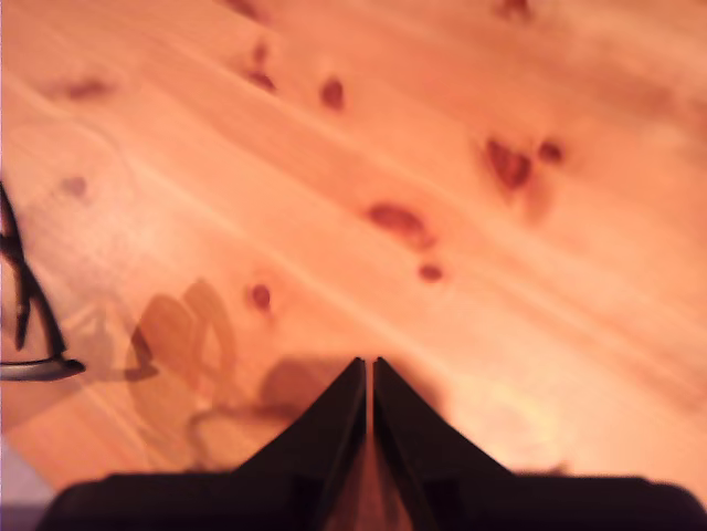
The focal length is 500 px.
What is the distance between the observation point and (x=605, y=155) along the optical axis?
31.0cm

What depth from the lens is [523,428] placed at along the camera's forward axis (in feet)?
0.844

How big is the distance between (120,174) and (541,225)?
0.279 m

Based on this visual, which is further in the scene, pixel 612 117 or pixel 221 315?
pixel 612 117

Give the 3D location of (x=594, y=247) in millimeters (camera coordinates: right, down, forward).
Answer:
(134, -12, 289)

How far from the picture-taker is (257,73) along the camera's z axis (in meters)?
0.366

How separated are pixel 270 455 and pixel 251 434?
7.96 inches

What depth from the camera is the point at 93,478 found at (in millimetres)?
274

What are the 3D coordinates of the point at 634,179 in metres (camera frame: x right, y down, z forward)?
(0.164, -0.053, 0.301)

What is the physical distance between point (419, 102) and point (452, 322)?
15.5cm

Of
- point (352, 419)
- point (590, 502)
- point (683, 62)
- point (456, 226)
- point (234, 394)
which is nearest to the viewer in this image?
point (590, 502)

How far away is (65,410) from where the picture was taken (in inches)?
11.38

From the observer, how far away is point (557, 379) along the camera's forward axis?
26.4 centimetres

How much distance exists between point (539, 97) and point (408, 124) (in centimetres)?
8.8

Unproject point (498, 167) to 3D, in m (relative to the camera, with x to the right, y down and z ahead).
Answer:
(0.087, -0.063, 0.315)

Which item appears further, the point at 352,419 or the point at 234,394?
the point at 234,394

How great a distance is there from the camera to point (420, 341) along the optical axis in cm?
28.0

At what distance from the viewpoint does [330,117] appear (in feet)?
1.128

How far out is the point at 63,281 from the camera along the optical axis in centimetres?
32.0

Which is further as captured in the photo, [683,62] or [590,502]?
[683,62]

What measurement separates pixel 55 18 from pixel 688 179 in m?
0.485

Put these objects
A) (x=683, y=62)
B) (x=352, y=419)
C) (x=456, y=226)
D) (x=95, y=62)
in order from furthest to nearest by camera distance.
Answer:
(x=95, y=62), (x=683, y=62), (x=456, y=226), (x=352, y=419)

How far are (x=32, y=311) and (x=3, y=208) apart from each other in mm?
84
